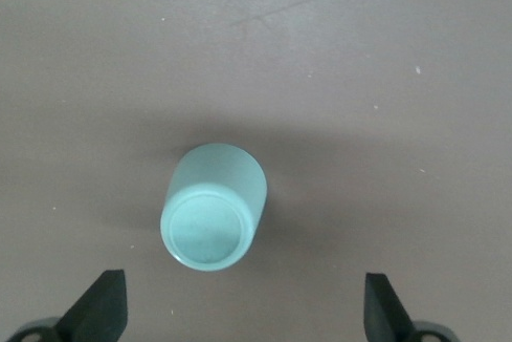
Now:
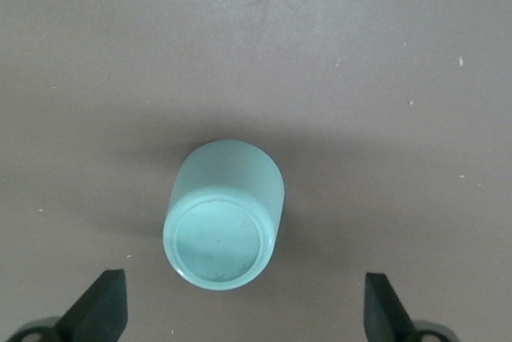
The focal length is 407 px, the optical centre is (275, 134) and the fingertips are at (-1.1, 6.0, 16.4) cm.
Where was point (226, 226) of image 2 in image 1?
[213, 216]
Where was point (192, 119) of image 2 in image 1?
[184, 125]
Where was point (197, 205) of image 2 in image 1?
[188, 199]
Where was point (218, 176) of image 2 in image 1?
[206, 175]
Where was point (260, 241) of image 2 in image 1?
[241, 229]
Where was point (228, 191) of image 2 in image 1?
[214, 188]
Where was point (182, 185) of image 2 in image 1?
[176, 183]
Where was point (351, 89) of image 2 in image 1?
[323, 97]
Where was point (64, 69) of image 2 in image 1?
[71, 85]
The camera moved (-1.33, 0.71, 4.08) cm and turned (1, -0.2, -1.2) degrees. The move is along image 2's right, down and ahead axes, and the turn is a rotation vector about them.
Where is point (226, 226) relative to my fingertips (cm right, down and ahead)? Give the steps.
Same point in image 1: (213, 216)
Lens distortion: small
Corrected for the turn = (213, 216) rotated by (-1, 0.2, 1.2) degrees = (212, 222)
Disparity in x = 212 − 226 = -14 px
Pixels from centre = 212 − 275 = -63 px
Depth = (focal length × move right − pixels from centre × move ahead) ÷ disparity = (407 × (-1.33) − (-63) × 4.08) ÷ (-14) = (-541.31 − (-257.04)) ÷ (-14) = -284.27 ÷ (-14) = 20.3 cm
Right of the camera = (x − centre x) × depth ÷ focal length = (226 − 275) × 20.3 ÷ 407 = -2.4 cm
Down from the camera = (y − centre y) × depth ÷ focal length = (226 − 134) × 20.3 ÷ 407 = 4.6 cm
From the fingertips = (right, down, depth) − fingertips = (-2.4, 4.6, 20.3) − (-1.1, 6.0, 16.4) = (-1.3, -1.4, 3.9) cm
Is that point where the fingertips would close? no
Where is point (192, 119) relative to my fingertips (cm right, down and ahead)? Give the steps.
Same point in image 1: (184, 125)
Lens distortion: small
Corrected for the turn = (184, 125) rotated by (-1, 0.2, 1.2) degrees = (186, 130)
Disparity in y = 130 − 119 = 11 px
Pixels from centre = 130 − 134 = -4 px
Depth = (focal length × move down − pixels from centre × move ahead) ÷ disparity = (407 × 0.71 − (-4) × 4.08) ÷ 11 = (288.97 − (-16.32)) ÷ 11 = 305.29 ÷ 11 = 27.8 cm
Right of the camera = (x − centre x) × depth ÷ focal length = (192 − 275) × 27.8 ÷ 407 = -5.7 cm
Down from the camera = (y − centre y) × depth ÷ focal length = (119 − 134) × 27.8 ÷ 407 = -1.0 cm
From the fingertips = (right, down, depth) − fingertips = (-5.7, -1.0, 27.8) − (-1.1, 6.0, 16.4) = (-4.6, -7.0, 11.4) cm
Is that point where the fingertips would close? no
